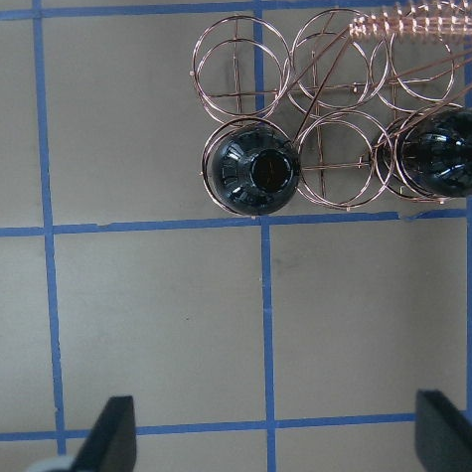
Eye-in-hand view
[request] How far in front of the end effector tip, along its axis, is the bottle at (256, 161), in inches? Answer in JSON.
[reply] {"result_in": 4}
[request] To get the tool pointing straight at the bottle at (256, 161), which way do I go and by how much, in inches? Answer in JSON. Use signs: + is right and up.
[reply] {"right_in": 0, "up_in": 4}
